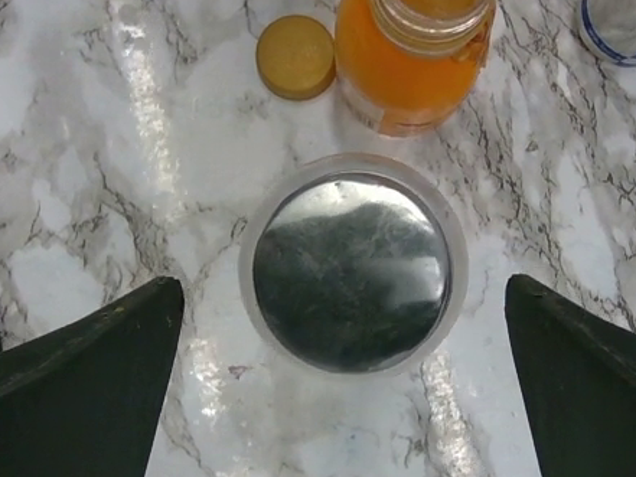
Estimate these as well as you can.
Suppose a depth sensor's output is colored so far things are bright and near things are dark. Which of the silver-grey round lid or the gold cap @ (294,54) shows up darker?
The silver-grey round lid.

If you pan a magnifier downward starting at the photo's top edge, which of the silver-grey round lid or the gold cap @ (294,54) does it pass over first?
The gold cap.

